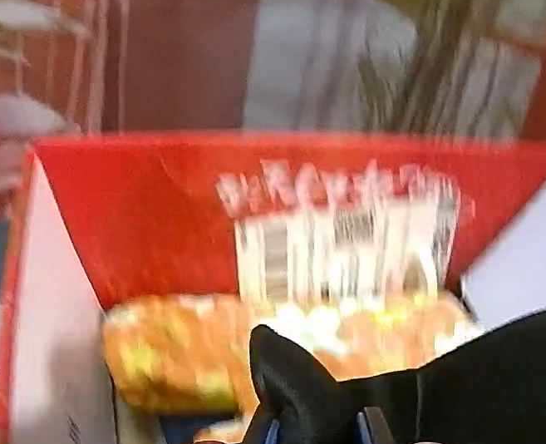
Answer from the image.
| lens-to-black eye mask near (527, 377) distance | 195 mm |
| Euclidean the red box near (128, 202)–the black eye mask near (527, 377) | 201 mm |
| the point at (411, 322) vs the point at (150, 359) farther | the point at (411, 322) |
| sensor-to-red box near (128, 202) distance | 303 mm |
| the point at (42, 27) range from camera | 465 mm |
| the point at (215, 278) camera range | 344 mm |
